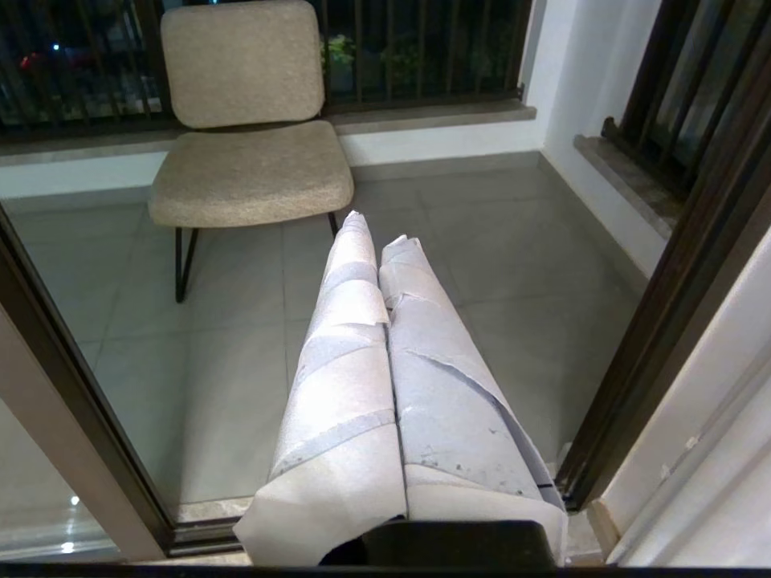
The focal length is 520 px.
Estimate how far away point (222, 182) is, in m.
1.58
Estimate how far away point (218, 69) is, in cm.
174.5
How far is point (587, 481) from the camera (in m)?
1.04
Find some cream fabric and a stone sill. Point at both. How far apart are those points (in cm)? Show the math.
Cream fabric: pixel (239, 46), depth: about 171.5 cm
Stone sill: pixel (454, 115), depth: about 209.7 cm
Offset across the image: about 80.5 cm
Depth offset = 209.7 - 171.5 = 38.2 cm
Straight-line distance = sqrt(offset across the image^2 + depth offset^2) = sqrt(80.5^2 + 38.2^2) = 89.1 cm
